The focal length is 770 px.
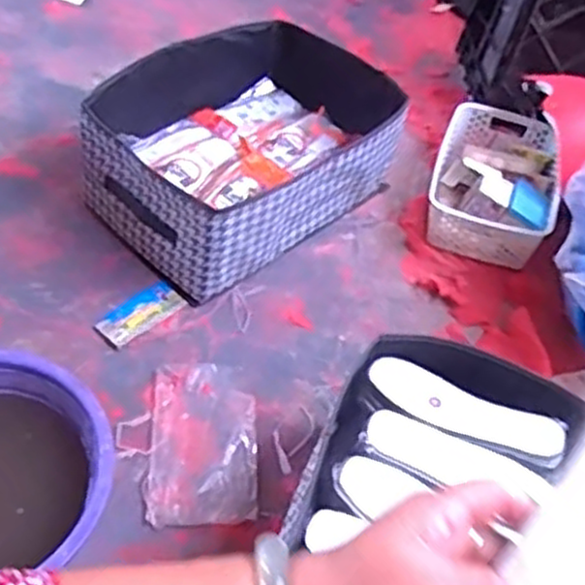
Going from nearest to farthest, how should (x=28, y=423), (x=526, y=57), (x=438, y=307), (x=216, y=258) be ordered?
1. (x=28, y=423)
2. (x=216, y=258)
3. (x=438, y=307)
4. (x=526, y=57)

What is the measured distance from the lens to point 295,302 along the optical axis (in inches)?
44.60

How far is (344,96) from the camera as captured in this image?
50.85 inches

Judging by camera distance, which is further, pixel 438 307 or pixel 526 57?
pixel 526 57

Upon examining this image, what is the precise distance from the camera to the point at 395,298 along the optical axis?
1181mm

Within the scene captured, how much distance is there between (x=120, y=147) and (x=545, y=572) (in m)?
0.839

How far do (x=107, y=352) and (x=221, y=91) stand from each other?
1.621 ft

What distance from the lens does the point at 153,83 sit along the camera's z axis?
1158mm

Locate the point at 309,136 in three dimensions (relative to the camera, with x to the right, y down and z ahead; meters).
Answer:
(0.028, -0.262, 1.289)

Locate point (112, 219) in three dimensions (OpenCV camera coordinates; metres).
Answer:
(-0.269, -0.109, 1.156)

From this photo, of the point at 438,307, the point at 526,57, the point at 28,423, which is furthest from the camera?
the point at 526,57

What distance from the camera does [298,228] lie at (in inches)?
45.18

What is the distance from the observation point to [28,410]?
0.919 metres

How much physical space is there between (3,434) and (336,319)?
475 mm

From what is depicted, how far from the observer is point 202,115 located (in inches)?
49.57

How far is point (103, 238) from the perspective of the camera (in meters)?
1.185

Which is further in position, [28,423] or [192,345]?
[192,345]

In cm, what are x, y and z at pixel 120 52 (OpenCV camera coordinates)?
(-33.0, -46.1, 147.8)

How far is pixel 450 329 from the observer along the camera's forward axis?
1.145m

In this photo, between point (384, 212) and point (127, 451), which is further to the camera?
point (384, 212)

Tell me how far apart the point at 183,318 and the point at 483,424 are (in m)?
0.438

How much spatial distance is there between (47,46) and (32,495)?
88.9 centimetres

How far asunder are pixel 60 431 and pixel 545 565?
0.695m
